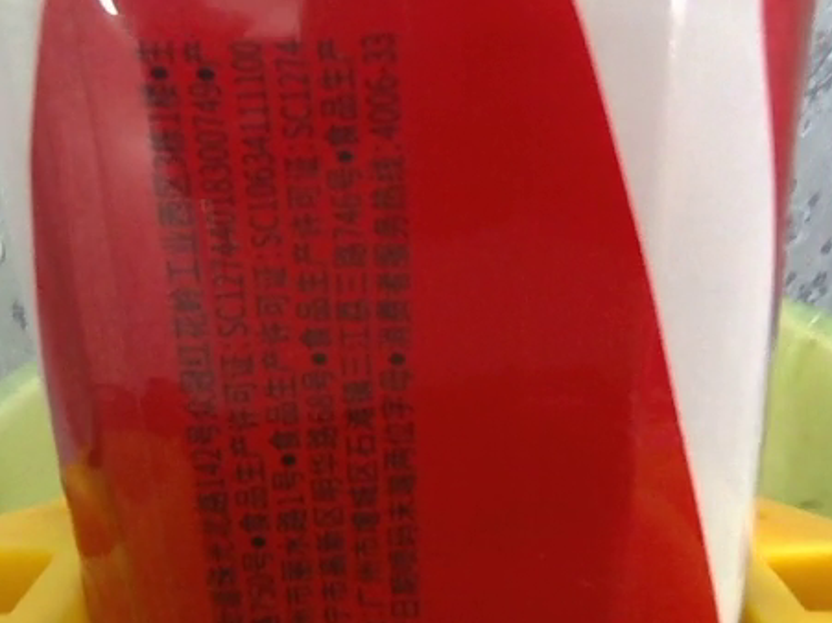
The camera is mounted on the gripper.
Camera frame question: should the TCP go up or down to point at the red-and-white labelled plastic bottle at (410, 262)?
up
